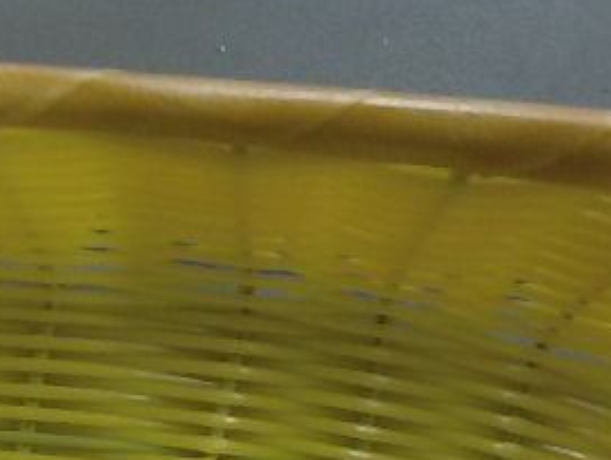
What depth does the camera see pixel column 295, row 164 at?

Somewhere near 182 millimeters.

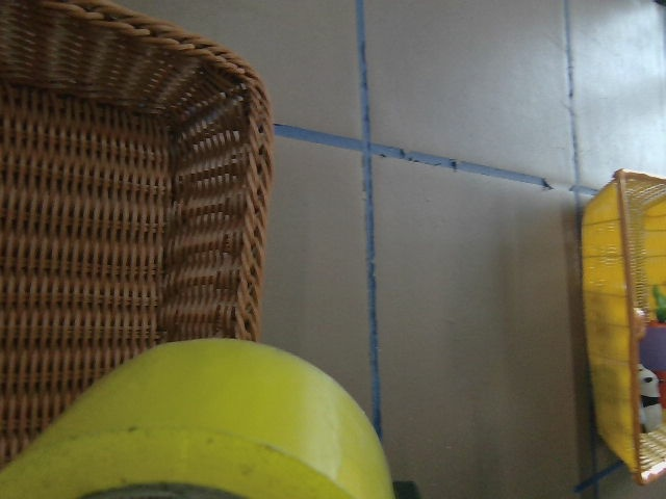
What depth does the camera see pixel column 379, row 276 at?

Somewhere near 437 millimeters.

